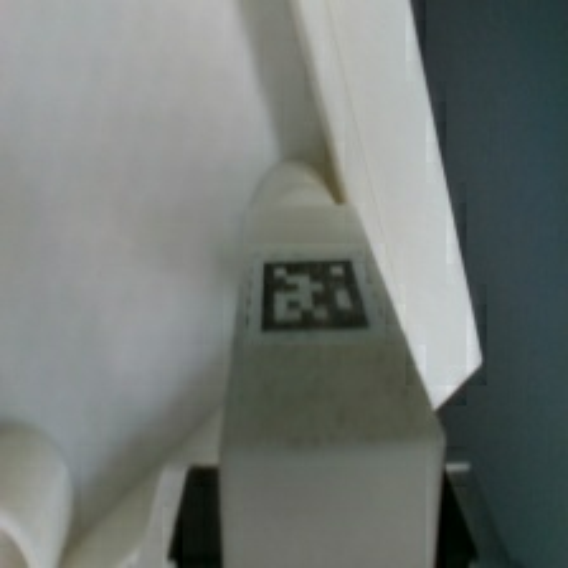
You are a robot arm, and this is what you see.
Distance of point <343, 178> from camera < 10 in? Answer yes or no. yes
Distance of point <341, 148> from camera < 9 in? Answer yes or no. yes
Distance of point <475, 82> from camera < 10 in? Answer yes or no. yes
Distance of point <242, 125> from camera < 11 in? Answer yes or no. yes
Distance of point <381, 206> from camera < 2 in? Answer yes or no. no
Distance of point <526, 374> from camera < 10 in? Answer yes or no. yes
